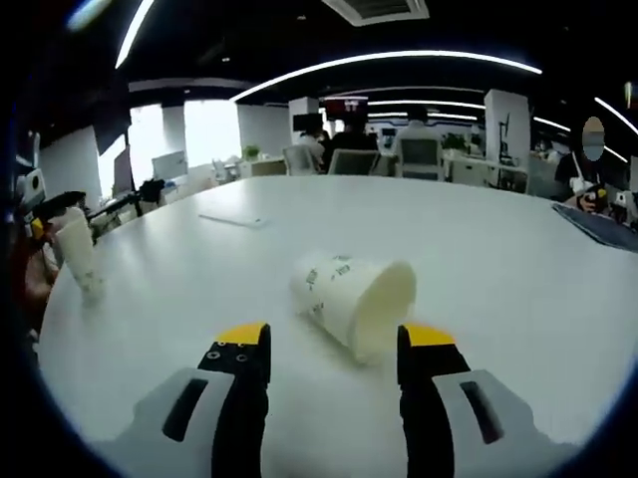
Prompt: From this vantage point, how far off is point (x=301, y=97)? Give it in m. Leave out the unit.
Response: 5.992

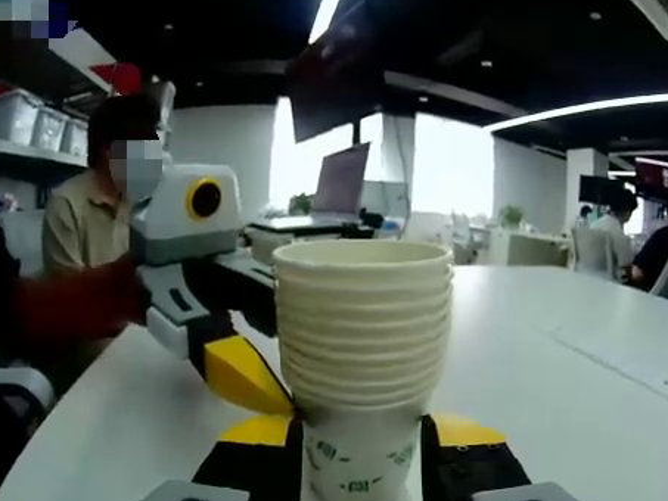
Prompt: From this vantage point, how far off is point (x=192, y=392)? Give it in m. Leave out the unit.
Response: 0.235

